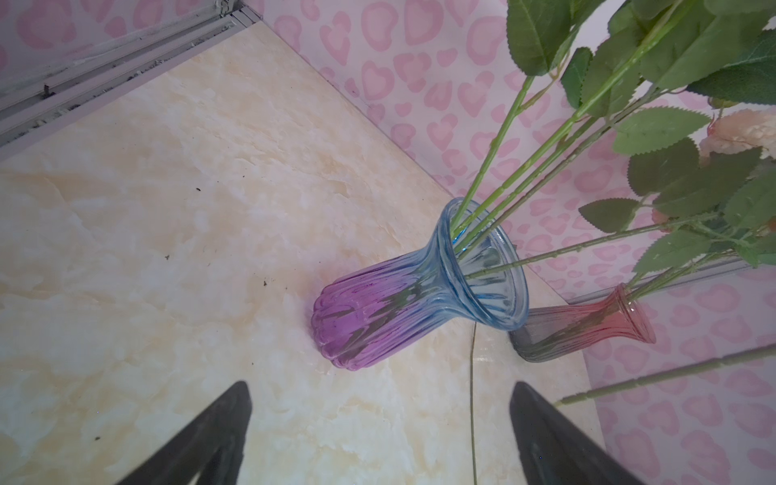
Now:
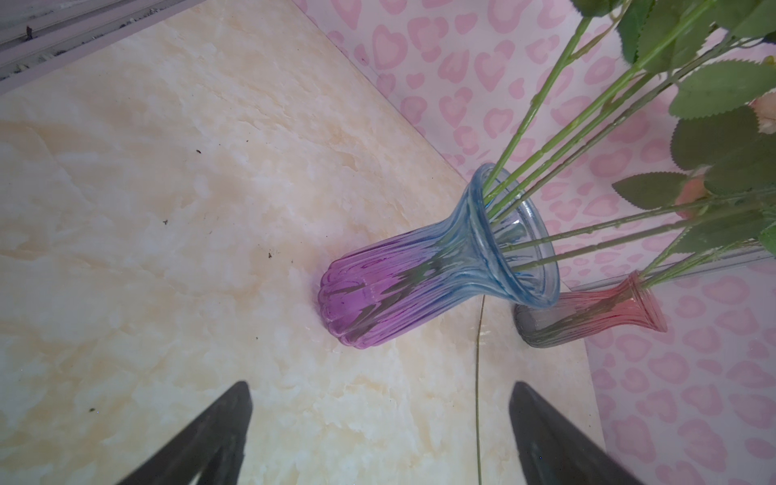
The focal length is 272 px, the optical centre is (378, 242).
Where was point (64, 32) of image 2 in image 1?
[78, 88]
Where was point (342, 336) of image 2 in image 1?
[335, 359]
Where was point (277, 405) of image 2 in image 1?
[272, 429]
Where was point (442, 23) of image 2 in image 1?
[425, 58]
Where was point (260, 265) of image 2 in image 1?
[256, 293]
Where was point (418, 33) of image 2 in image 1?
[404, 67]
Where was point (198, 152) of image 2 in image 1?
[198, 189]
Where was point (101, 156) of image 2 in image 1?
[109, 199]
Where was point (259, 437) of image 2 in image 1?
[254, 460]
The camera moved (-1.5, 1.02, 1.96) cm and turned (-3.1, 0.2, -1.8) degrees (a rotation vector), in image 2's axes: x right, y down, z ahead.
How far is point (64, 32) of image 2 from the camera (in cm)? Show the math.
In image 1: (78, 88)
Lens distortion: small, but non-square pixels can throw off triangulation
Depth by eye: about 26.4 cm
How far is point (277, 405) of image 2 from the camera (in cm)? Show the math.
In image 1: (272, 429)
Lens distortion: small, but non-square pixels can throw off triangulation
Depth by eye: about 25.5 cm
